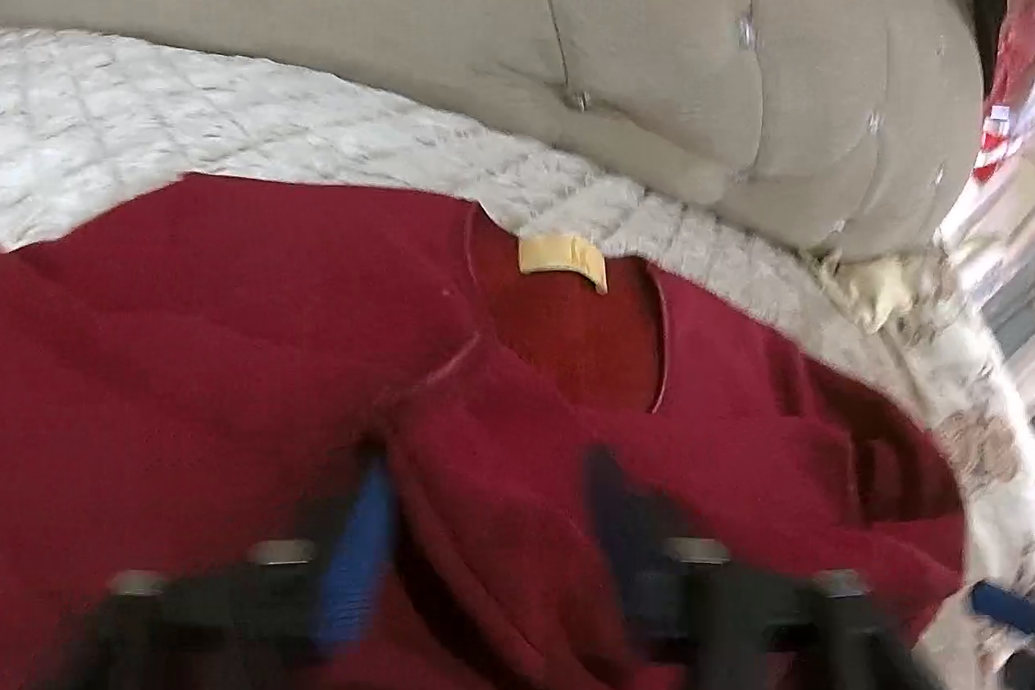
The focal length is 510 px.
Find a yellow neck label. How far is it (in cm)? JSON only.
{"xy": [562, 259], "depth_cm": 21.9}
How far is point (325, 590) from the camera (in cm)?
6.9
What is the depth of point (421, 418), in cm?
14.6
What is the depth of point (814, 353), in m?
0.31
